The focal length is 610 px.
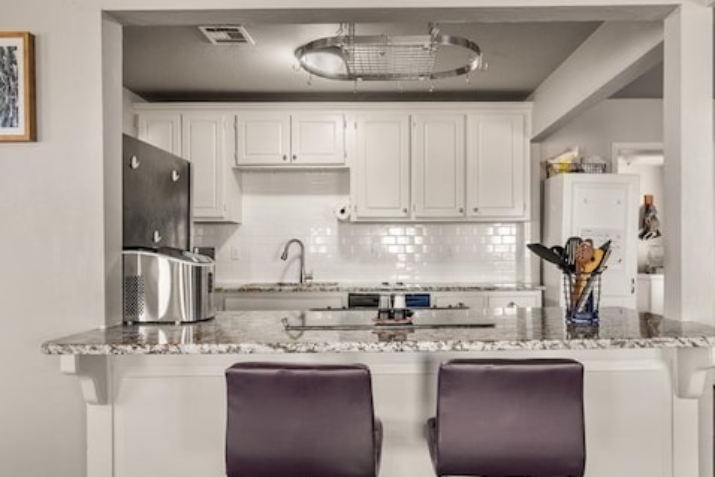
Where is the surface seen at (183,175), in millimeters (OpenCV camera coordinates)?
(-870, -312, 3120)

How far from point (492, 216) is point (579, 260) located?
269 centimetres

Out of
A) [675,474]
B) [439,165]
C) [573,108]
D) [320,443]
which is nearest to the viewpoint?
[320,443]

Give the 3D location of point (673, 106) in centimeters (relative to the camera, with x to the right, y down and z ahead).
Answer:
(124, -52, 238)

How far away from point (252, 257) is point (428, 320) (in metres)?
3.13

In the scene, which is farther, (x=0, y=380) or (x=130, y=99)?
(x=130, y=99)

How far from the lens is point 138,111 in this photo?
5.01 metres

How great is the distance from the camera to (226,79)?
473cm

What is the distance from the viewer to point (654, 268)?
5527 mm

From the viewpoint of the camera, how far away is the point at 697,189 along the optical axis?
7.50 feet

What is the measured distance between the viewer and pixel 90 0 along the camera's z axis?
244cm

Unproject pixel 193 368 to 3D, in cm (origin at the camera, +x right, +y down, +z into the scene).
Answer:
(-60, 48, 223)

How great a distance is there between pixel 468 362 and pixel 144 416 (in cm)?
125

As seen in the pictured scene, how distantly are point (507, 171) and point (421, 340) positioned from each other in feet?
10.9

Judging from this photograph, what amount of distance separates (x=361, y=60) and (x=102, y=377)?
2004 millimetres

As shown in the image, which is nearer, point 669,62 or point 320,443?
point 320,443

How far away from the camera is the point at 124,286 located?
248 centimetres

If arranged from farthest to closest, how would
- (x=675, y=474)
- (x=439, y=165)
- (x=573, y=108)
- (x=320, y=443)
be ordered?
(x=439, y=165), (x=573, y=108), (x=675, y=474), (x=320, y=443)

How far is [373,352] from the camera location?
2.02 metres

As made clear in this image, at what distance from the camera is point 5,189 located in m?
2.45

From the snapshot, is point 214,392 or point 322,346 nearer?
point 322,346

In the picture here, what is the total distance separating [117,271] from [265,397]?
1079mm

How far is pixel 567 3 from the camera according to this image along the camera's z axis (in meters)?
2.36
